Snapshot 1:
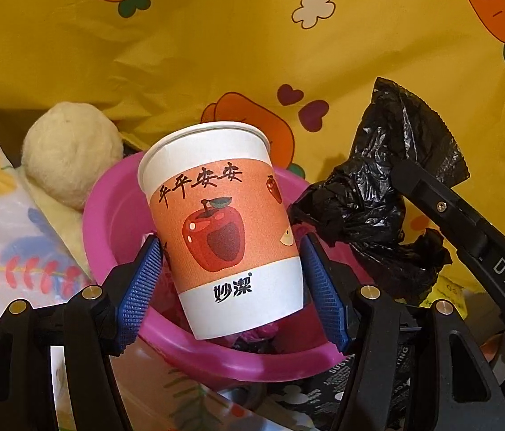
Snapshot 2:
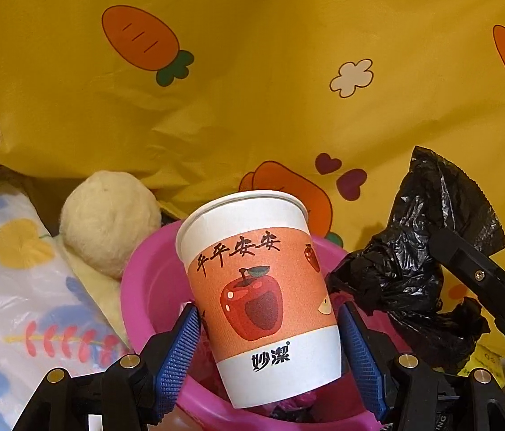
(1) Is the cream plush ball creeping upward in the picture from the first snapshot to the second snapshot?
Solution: No.
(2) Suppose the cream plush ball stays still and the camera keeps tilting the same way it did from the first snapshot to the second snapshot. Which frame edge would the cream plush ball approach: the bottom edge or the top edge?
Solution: The bottom edge.
